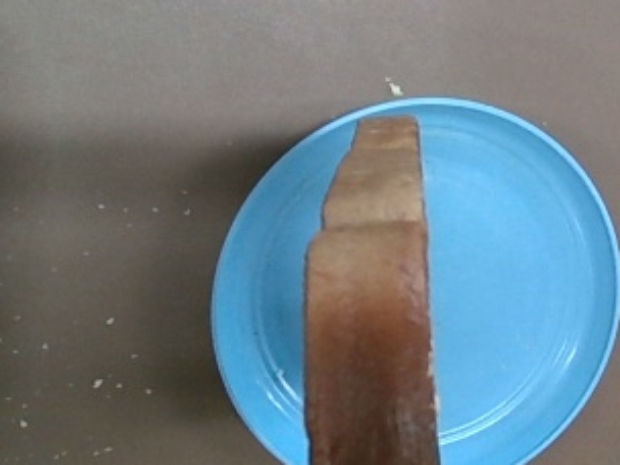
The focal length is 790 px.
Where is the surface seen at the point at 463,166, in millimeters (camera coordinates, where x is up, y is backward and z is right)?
(32, -375, 74)

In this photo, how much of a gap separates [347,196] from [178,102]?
23.8 cm

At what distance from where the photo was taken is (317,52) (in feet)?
1.199

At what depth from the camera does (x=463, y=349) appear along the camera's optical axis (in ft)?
1.315

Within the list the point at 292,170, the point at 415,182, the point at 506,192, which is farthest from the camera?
the point at 506,192

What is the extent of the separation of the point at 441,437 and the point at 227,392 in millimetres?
110

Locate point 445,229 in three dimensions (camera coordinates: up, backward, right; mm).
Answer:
(2, -385, 67)

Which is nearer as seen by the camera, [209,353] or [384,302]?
[384,302]

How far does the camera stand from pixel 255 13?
359 mm

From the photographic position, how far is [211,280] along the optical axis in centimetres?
38.5

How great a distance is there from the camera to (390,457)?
114mm

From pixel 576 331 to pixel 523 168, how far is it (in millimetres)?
91

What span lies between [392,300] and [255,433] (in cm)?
27.8

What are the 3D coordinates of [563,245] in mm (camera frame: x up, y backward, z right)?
(-7, -387, 128)

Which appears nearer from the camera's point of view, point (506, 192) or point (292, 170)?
point (292, 170)

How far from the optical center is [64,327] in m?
0.383

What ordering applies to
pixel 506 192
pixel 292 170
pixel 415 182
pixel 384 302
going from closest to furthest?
pixel 384 302 → pixel 415 182 → pixel 292 170 → pixel 506 192

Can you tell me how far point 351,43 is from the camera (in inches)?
14.41

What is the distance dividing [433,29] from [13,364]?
0.805 feet

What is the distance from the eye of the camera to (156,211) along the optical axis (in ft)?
1.231

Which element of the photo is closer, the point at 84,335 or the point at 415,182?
the point at 415,182

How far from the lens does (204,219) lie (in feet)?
1.241
